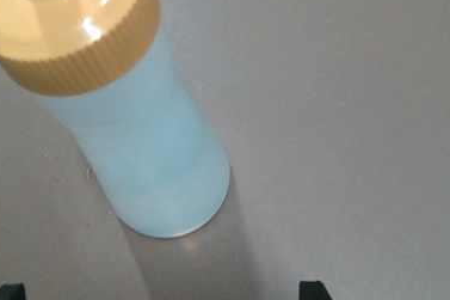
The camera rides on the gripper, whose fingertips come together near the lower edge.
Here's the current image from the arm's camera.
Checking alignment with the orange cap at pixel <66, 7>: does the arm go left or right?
left
